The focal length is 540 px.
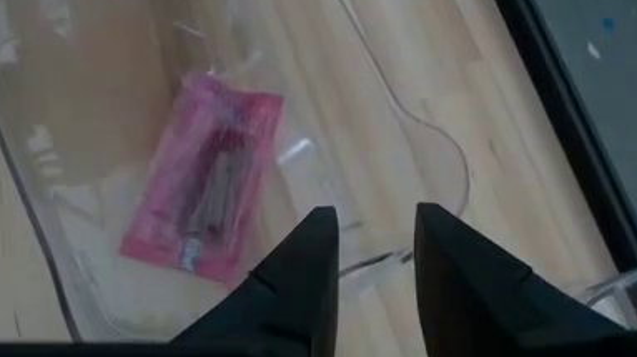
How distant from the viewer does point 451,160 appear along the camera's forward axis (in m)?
0.37

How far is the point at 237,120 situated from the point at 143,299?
112mm

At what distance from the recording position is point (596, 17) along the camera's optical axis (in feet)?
5.71

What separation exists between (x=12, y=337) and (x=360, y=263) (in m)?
0.18

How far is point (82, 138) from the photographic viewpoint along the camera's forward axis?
28.7 cm

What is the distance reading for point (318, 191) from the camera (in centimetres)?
32.8

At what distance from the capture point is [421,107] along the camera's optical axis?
373 millimetres

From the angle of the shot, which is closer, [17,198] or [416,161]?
[17,198]

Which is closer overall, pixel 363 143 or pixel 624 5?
pixel 363 143

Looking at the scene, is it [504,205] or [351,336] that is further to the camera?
[504,205]

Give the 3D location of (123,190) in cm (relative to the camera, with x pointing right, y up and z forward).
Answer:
(-10.3, -0.6, 28.7)

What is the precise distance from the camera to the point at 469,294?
0.07 meters

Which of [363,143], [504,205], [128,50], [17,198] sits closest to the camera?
[17,198]

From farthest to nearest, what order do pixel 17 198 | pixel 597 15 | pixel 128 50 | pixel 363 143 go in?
pixel 597 15
pixel 363 143
pixel 128 50
pixel 17 198

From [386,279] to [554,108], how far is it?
0.20m

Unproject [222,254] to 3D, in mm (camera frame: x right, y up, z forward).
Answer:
(-52, -41, 296)

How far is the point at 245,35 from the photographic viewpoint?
33.9cm

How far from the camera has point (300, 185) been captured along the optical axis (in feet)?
1.06

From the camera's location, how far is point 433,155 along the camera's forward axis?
14.38 inches

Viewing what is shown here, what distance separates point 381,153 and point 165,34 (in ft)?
0.51

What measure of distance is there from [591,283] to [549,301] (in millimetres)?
357

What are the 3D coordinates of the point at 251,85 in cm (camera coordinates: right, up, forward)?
(-4.1, 5.8, 33.1)
